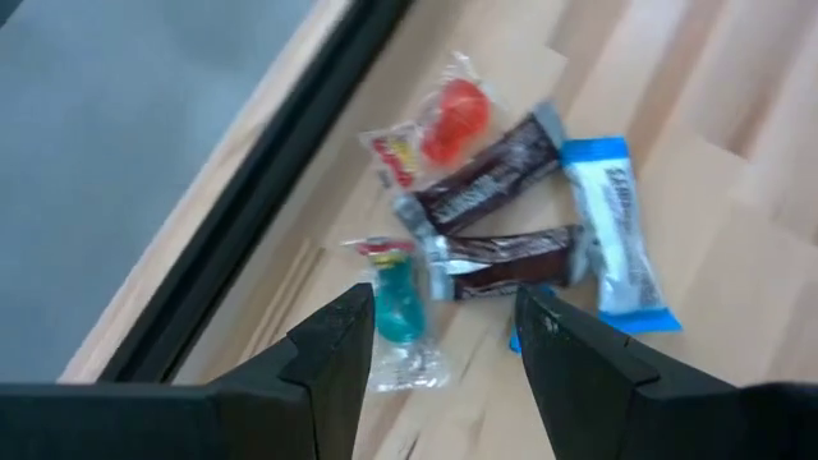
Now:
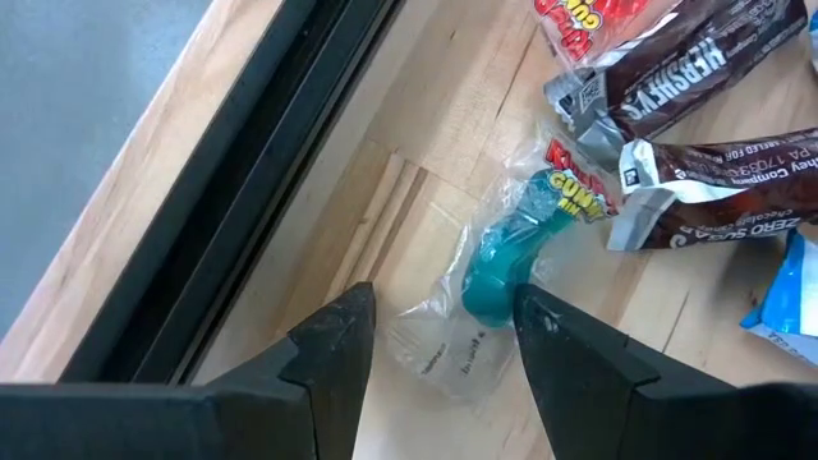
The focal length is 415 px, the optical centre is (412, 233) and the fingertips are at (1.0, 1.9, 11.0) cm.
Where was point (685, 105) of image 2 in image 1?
[477, 213]
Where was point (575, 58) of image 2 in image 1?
[405, 187]
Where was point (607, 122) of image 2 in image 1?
[427, 222]
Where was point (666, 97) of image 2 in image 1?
[463, 209]
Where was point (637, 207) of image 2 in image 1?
[439, 274]
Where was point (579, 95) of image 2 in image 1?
[406, 208]
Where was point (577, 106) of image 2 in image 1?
[409, 214]
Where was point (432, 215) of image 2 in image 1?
[324, 276]
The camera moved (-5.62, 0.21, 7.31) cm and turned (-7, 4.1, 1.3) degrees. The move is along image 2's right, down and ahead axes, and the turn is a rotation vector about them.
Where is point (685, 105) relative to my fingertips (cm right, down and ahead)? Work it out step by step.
Match in image 1: (477, 213)
Lens distortion: small
Without the rotation = (477, 213) rotated by (7, -4.1, -1.3) degrees = (446, 161)
Disparity in x = 446 - 685 = -239 px
Pixels from centre = 446 - 412 = 34 px
Depth = (focal length * move right - pixels from centre * move ahead) / disparity = (415 * (-5.62) - 34 * 7.31) / (-239) = (-2332.3 - 248.54) / (-239) = -2580.84 / (-239) = 10.8 cm
Right of the camera = (x - centre x) * depth / focal length = (685 - 412) * 10.8 / 415 = 7.1 cm
Down from the camera = (y - centre y) * depth / focal length = (105 - 233) * 10.8 / 415 = -3.3 cm
Offset = (right, down, depth) - fingertips = (7.1, -3.3, 10.8) - (1.0, 1.9, 11.0) = (6.1, -5.2, -0.2) cm
Between the fingers? no
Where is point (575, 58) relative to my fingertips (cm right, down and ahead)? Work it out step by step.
Match in image 1: (405, 187)
Lens distortion: small
Without the rotation = (405, 187) rotated by (7, -4.1, -1.3) degrees = (373, 135)
Disparity in x = 373 - 575 = -202 px
Pixels from centre = 373 - 412 = -39 px
Depth = (focal length * move right - pixels from centre * move ahead) / disparity = (415 * (-5.62) - (-39) * 7.31) / (-202) = (-2332.3 - (-285.09)) / (-202) = -2047.21 / (-202) = 10.1 cm
Right of the camera = (x - centre x) * depth / focal length = (575 - 412) * 10.1 / 415 = 4.0 cm
Down from the camera = (y - centre y) * depth / focal length = (58 - 233) * 10.1 / 415 = -4.3 cm
Offset = (right, down, depth) - fingertips = (4.0, -4.3, 10.1) - (1.0, 1.9, 11.0) = (3.0, -6.2, -0.9) cm
Between the fingers? no
